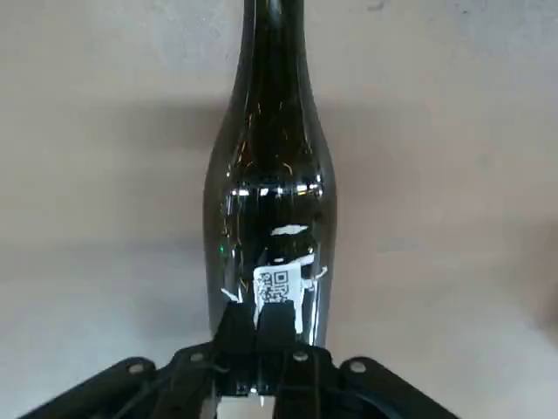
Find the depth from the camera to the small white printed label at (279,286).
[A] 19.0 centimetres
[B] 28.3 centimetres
[A] 19.0 centimetres
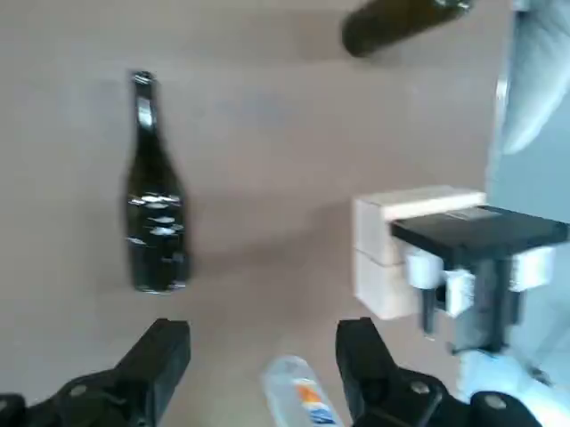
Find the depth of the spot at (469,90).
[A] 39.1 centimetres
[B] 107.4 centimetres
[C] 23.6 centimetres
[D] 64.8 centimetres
[D] 64.8 centimetres
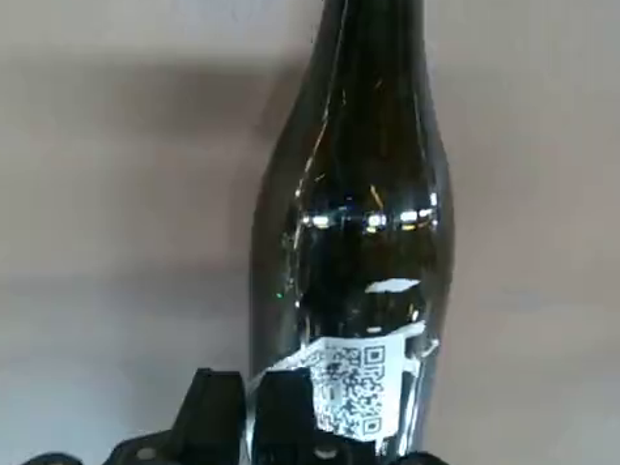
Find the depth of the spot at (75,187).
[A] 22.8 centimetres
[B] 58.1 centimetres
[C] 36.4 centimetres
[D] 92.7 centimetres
[A] 22.8 centimetres
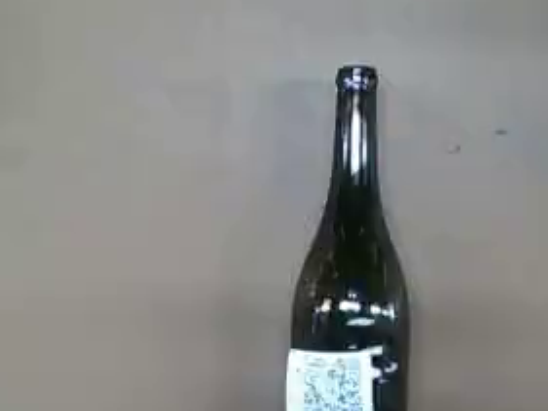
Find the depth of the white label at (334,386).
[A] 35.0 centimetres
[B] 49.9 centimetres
[B] 49.9 centimetres
